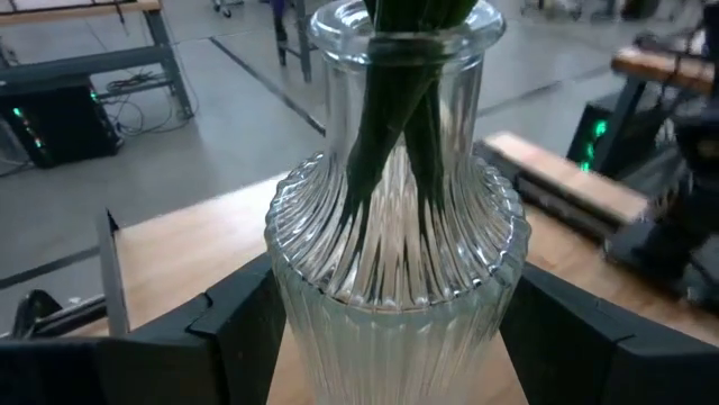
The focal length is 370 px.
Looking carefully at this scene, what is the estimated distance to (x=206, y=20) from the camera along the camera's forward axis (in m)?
4.37

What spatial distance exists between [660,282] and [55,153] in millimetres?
3042

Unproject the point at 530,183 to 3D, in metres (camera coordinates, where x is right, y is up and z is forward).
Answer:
(0.311, 0.040, 0.668)

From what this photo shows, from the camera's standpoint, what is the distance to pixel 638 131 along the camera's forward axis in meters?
1.50

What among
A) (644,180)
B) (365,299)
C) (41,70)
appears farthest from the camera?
(41,70)

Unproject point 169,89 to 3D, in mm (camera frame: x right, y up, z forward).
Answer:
(-1652, 995, 3094)

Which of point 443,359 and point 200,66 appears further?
point 200,66

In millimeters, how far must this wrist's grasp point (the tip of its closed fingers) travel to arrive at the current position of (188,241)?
327

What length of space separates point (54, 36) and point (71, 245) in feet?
5.57

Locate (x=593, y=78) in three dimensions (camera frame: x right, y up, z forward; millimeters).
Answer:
(2190, 1203, 3404)

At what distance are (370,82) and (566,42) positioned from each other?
5.08 metres

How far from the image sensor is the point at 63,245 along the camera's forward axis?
1.81 metres

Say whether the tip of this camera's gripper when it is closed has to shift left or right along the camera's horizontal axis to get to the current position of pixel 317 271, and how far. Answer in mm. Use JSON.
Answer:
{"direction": "left", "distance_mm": 19}

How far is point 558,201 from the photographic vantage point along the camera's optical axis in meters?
0.62

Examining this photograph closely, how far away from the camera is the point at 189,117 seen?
2867mm

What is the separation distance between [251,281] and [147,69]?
3527 millimetres

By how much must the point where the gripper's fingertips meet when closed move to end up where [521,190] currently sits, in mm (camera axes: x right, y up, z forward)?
(280, 46, 548)

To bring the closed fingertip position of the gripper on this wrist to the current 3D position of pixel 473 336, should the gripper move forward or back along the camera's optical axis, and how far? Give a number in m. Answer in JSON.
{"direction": "back", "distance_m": 0.033}

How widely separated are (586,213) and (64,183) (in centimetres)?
274.6

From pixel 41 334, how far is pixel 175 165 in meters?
2.11

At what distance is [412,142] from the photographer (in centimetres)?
6.4

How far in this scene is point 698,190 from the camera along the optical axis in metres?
0.42

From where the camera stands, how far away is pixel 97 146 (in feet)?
7.91

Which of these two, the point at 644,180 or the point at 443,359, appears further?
the point at 644,180

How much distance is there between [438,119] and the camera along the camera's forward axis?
0.06 meters

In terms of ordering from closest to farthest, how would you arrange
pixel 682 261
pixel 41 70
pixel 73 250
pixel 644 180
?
pixel 682 261
pixel 644 180
pixel 73 250
pixel 41 70

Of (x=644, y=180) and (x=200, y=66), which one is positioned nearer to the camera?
(x=644, y=180)
